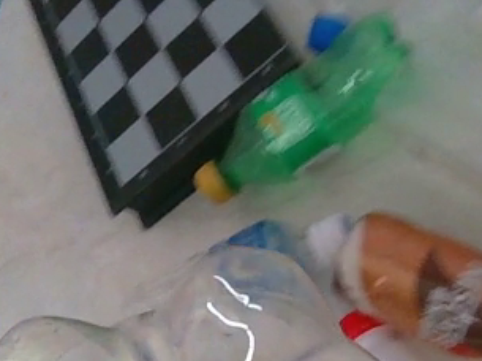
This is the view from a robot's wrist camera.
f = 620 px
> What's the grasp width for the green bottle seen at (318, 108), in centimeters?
around 5.4 cm
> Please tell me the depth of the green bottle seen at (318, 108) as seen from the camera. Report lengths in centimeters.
around 38.5 cm
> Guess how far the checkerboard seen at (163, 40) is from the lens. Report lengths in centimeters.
around 49.3 cm
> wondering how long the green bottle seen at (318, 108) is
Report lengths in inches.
around 6.2 in
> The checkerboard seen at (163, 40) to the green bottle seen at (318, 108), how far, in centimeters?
around 16.9 cm
